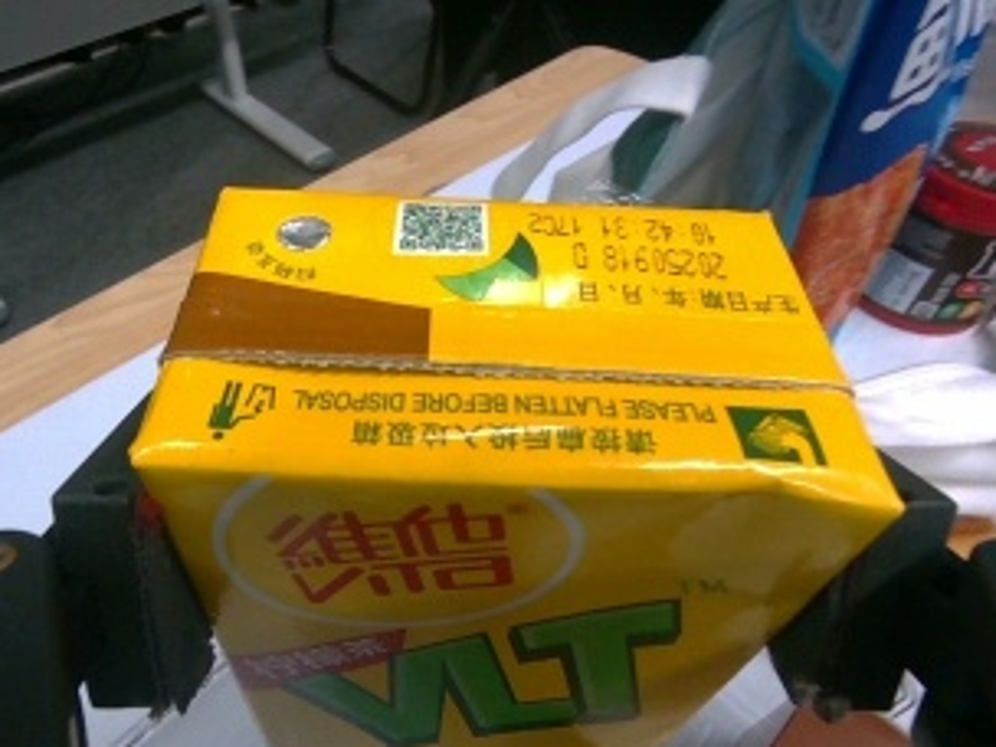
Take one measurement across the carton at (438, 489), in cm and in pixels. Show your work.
Actual size ≈ 7.0 cm
Edges: (134, 476), (903, 511)
Apparent size = √((903 − 134)² + (511 − 476)²) = 770 px
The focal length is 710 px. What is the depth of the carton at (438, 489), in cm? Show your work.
Depth = focal length × actual size ÷ apparent size = 710 × 7.0 ÷ 770 = 6.5 cm
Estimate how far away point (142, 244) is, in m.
1.427
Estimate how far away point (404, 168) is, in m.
0.476
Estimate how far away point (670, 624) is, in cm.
7.9
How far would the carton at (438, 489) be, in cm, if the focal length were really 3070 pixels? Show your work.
Depth = focal length × actual size ÷ apparent size = 3070 × 7.0 ÷ 770 = 27.9 cm
